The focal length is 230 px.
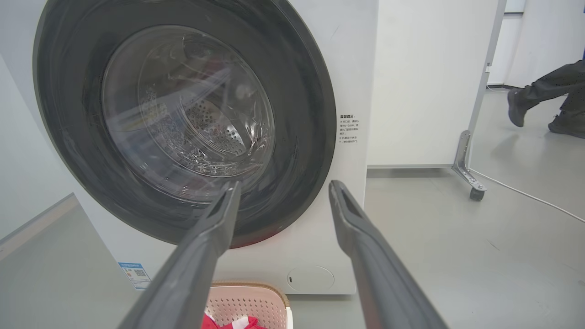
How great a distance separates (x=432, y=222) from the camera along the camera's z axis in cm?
83.1

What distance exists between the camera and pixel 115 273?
2.573 ft

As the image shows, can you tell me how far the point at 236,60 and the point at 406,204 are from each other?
86.7 centimetres

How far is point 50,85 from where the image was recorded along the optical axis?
0.34 meters

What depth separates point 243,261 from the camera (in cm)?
53.6

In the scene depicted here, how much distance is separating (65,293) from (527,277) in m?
1.42

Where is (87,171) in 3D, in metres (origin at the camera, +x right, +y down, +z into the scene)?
(-0.387, -0.021, 0.417)

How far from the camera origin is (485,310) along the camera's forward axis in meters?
0.53

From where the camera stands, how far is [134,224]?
0.46 m

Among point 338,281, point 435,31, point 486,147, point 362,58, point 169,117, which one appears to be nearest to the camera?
point 362,58

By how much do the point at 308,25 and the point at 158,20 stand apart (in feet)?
0.69

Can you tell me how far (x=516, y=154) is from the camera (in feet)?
3.97

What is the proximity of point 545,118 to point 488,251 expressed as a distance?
1746 mm

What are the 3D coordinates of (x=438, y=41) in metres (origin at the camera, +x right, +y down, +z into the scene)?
(0.531, -0.513, 0.801)

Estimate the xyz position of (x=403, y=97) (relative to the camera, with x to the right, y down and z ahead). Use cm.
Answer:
(44.8, -34.7, 91.0)

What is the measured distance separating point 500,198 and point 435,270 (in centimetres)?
55.1

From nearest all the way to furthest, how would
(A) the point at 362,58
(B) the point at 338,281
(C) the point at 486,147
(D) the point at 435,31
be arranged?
1. (A) the point at 362,58
2. (B) the point at 338,281
3. (D) the point at 435,31
4. (C) the point at 486,147

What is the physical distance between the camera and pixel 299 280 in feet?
1.85

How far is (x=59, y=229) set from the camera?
1.08 metres

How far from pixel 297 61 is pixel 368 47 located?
102mm

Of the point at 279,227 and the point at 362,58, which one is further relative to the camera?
the point at 279,227

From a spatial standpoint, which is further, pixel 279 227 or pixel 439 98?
pixel 439 98

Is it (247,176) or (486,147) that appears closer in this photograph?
(247,176)
